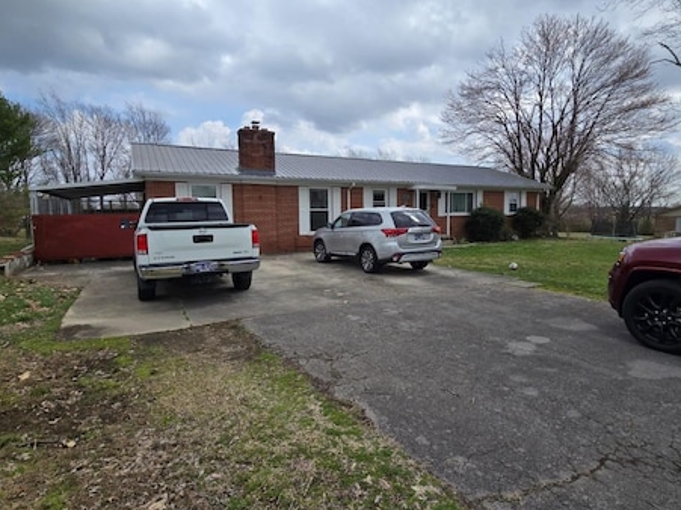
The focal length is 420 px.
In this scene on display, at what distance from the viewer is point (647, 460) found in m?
2.60

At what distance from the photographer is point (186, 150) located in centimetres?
1694

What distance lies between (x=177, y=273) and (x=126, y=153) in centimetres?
3235

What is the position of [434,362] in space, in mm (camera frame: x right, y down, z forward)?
(955, 1086, 4305)

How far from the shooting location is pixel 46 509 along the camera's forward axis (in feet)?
7.35

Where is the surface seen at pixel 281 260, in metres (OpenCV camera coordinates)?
(-1.81, 0.14, 13.19)

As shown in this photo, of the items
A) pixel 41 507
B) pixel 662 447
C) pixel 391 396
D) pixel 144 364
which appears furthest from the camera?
pixel 144 364

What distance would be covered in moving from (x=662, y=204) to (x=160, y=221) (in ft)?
165

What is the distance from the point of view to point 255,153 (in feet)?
51.6

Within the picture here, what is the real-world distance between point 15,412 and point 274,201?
12.4m

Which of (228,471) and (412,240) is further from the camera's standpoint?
(412,240)

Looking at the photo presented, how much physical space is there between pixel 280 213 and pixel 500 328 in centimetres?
1117

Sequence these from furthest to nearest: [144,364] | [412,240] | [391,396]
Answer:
[412,240], [144,364], [391,396]

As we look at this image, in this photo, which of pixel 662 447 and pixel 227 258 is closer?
pixel 662 447

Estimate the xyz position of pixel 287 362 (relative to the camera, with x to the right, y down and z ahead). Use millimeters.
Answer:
(-532, 1092, 4364)

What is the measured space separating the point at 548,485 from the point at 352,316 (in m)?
4.02

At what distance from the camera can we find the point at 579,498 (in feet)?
7.45

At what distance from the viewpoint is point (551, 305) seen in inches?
267

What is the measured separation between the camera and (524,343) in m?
4.89

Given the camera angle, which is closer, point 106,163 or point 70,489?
point 70,489

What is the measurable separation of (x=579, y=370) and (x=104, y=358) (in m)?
4.80

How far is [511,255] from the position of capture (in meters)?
13.9

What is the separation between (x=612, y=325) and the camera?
5577 millimetres
